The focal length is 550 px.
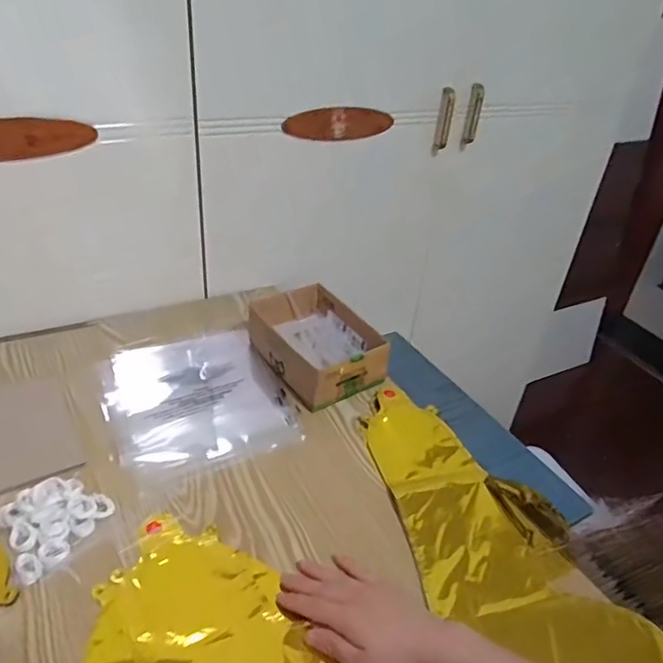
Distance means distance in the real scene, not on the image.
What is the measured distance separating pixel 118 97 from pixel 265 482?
1.786 feet

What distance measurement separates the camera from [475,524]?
606 mm

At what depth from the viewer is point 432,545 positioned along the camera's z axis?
0.573m

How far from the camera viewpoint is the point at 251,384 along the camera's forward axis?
75.5 cm

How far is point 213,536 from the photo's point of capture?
0.555m

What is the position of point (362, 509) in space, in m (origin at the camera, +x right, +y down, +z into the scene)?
(0.034, 0.197, 0.608)

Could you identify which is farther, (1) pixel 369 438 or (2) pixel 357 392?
(2) pixel 357 392

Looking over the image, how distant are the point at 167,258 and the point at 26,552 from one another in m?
0.497

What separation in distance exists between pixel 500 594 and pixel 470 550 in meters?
0.050

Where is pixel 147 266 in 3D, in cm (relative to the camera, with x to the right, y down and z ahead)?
(-29.7, -10.4, 88.6)

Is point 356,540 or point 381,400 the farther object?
point 381,400

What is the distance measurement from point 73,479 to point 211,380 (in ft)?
0.736

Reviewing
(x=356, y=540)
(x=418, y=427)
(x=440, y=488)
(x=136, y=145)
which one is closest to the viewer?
(x=356, y=540)

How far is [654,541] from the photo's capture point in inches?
35.48

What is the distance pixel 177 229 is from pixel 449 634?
2.239 ft

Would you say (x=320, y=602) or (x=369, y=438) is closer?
(x=320, y=602)

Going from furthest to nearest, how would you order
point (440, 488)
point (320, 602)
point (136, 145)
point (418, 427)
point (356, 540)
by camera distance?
point (136, 145) > point (418, 427) > point (440, 488) > point (356, 540) > point (320, 602)

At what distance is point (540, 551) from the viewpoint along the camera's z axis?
0.573 m

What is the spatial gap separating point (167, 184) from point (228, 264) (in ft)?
0.537

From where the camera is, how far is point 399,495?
0.626m

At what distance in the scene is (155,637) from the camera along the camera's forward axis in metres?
0.467

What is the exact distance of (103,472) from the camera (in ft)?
2.004

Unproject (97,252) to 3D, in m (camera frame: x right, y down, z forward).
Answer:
(-0.360, -0.121, 0.842)
